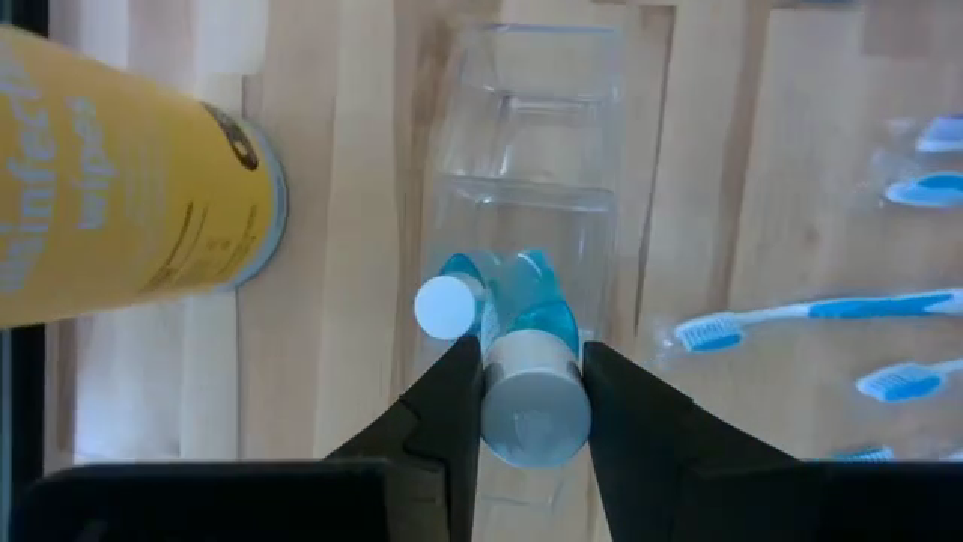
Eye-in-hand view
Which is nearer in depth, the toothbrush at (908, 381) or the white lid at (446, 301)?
the white lid
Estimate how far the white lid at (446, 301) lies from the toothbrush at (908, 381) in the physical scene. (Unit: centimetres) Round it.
24 centimeters
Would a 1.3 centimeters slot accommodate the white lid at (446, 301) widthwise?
no
